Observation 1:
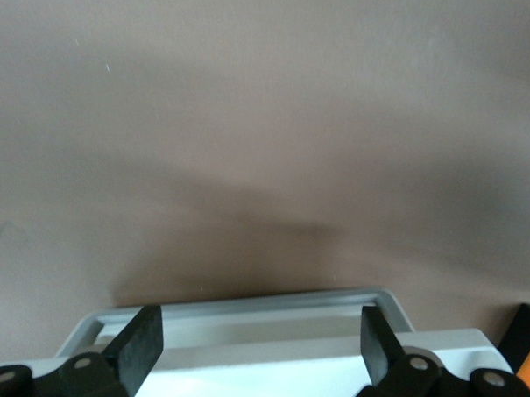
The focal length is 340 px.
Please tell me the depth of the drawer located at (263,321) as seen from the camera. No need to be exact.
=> About 303 mm
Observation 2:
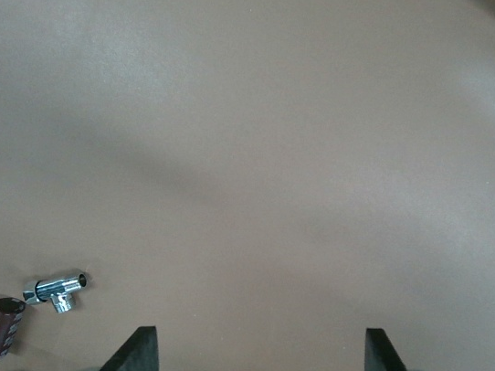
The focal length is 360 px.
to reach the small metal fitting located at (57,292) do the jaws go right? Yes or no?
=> No
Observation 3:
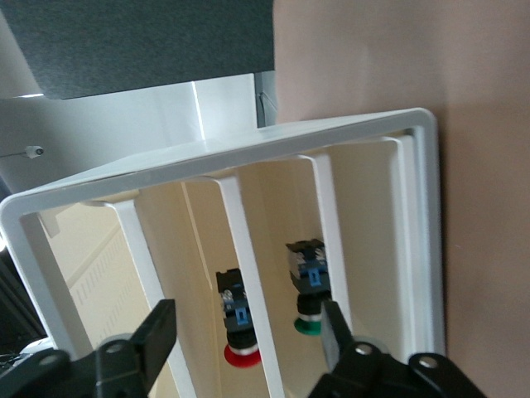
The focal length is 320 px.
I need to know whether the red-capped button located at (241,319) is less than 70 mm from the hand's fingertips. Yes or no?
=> No
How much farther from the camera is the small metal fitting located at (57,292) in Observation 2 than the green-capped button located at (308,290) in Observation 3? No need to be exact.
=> 101 mm
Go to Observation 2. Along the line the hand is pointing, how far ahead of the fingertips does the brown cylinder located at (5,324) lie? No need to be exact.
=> About 204 mm
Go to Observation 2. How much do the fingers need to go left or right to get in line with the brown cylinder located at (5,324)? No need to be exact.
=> Left by 287 mm
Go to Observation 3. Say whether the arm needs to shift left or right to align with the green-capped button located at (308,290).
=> Right
